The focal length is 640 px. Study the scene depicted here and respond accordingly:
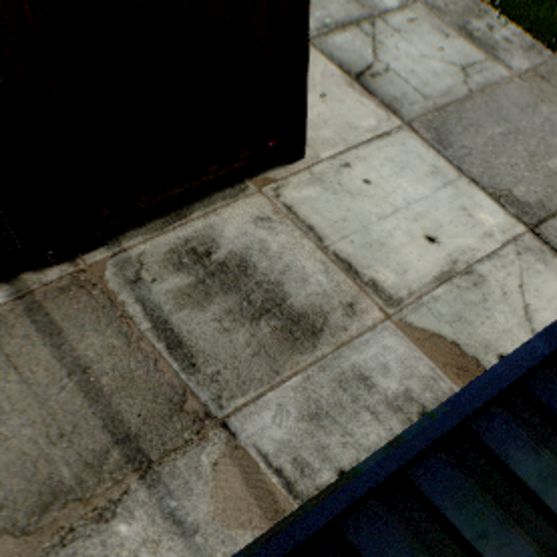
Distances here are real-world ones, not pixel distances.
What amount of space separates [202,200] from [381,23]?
412cm

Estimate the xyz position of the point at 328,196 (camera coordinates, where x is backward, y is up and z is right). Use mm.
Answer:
(-7252, 832, 577)

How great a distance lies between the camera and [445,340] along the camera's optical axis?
597 cm

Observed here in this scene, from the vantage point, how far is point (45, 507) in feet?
16.2

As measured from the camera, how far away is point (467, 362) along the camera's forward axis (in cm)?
580

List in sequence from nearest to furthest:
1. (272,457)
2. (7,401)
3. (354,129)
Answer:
(272,457), (7,401), (354,129)

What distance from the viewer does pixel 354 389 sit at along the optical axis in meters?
5.61

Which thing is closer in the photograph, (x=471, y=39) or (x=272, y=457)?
(x=272, y=457)

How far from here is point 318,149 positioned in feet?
25.4

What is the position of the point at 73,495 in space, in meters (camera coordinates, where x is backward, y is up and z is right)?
(-5.00, -1.66, -1.53)

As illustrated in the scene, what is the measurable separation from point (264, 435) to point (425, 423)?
3462mm

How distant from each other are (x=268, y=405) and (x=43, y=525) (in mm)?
1907

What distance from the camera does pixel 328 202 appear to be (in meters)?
7.19

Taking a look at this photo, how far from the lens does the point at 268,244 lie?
6.76 meters

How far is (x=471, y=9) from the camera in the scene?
9.89 meters

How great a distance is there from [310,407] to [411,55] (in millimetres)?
5518

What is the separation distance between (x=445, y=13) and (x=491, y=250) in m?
4.48

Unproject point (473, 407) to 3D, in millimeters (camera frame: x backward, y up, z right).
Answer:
(-2052, -422, 649)

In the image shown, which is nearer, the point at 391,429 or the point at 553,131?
the point at 391,429

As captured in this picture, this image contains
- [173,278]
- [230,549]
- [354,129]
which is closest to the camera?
[230,549]

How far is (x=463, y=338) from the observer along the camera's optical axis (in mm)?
5985

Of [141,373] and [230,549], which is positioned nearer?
[230,549]

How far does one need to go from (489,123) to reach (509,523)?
709cm
